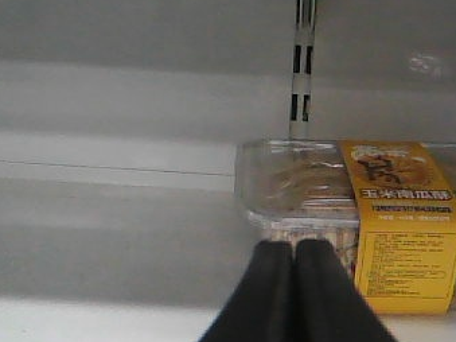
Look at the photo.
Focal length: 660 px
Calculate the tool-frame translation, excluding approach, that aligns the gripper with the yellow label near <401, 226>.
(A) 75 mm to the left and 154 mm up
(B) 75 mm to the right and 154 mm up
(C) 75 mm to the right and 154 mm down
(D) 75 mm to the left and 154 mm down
C
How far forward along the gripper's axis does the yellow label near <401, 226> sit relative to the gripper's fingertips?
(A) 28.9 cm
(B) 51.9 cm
A
